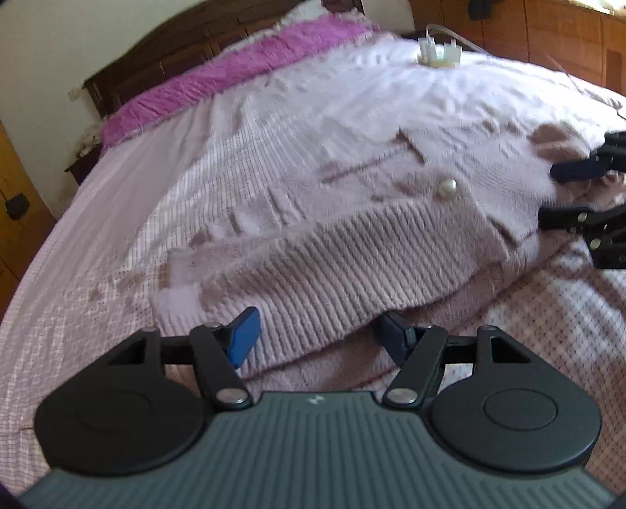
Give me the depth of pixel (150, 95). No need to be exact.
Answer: 1.19 metres from the camera.
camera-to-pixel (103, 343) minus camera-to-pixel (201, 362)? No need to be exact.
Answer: 0.14 metres.
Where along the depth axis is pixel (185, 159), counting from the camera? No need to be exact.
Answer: Its depth is about 0.56 metres.
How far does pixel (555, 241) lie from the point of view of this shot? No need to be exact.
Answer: Depth: 0.16 metres.
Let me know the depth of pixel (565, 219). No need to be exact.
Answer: About 0.15 metres from the camera.
